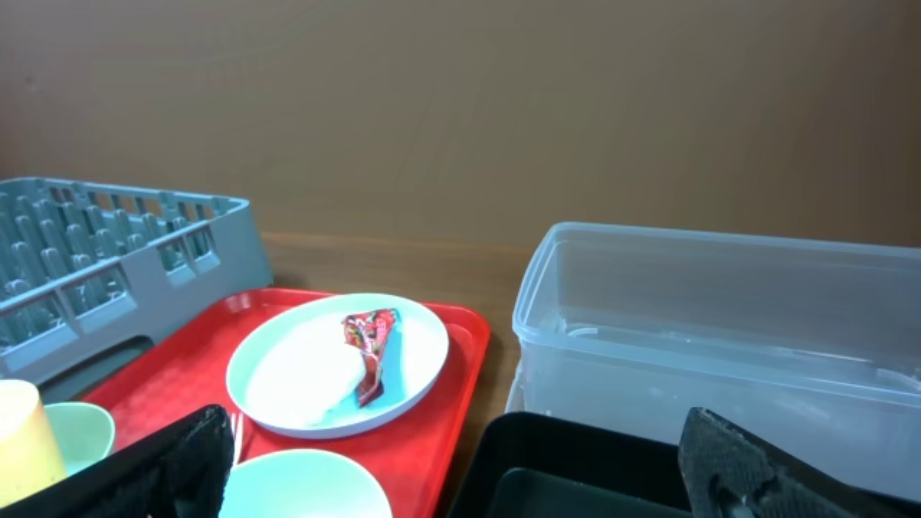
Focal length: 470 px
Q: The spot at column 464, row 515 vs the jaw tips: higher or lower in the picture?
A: In the picture, the spot at column 464, row 515 appears lower than the jaw tips.
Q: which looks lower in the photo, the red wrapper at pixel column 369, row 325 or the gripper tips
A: The gripper tips are lower in the photo.
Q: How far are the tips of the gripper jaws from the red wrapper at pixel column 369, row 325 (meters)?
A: Something like 0.361 meters.
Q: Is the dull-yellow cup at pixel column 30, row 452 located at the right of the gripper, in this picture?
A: nope
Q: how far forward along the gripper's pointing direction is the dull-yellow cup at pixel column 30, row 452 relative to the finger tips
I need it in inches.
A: About 4.2 inches, forward only.
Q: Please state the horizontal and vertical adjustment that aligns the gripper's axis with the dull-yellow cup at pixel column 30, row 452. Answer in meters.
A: Move the gripper 0.226 meters to the left and 0.125 meters down.
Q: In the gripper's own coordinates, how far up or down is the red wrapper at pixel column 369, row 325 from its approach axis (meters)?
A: The gripper's vertical error to the red wrapper at pixel column 369, row 325, expressed in its own frame, is 0.172 meters down.
